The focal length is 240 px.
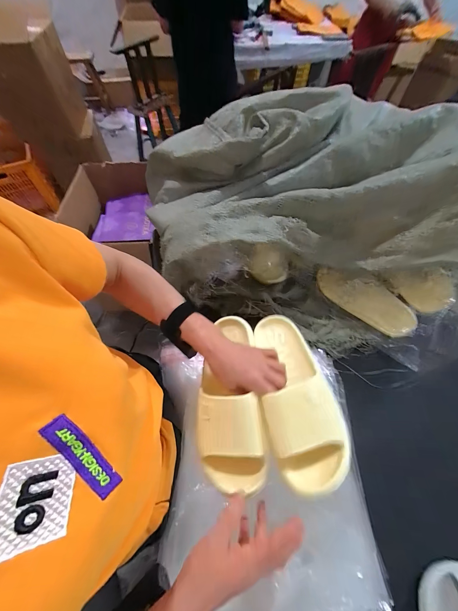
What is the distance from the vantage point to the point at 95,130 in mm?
1976

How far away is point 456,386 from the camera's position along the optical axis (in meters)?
0.468

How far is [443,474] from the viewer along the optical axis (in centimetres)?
43.9

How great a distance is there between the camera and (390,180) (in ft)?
1.527

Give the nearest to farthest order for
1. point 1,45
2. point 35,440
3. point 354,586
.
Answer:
1. point 35,440
2. point 354,586
3. point 1,45

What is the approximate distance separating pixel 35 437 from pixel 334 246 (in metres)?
0.545

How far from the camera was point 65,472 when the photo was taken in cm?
14.5

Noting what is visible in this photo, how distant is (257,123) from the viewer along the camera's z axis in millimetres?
469

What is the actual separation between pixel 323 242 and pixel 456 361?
35.0cm

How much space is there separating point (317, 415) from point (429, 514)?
1.113 feet

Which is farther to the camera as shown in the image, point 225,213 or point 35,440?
point 225,213

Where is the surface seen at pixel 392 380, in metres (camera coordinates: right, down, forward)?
(0.355, 0.162, 0.516)

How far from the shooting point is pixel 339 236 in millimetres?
503

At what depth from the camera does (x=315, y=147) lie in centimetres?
49.0

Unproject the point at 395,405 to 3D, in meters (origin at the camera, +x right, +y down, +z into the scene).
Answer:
(0.351, 0.211, 0.501)

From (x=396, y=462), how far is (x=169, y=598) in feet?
1.483

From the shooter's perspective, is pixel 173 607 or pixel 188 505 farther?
pixel 188 505

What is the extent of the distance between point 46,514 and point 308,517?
40.8 centimetres

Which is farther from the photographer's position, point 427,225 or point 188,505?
point 427,225

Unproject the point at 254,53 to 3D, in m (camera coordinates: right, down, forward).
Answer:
(0.144, -1.405, 1.324)

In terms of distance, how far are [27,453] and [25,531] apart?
0.120ft

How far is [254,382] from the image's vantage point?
32.2 centimetres

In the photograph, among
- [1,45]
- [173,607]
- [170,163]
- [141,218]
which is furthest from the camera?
[1,45]
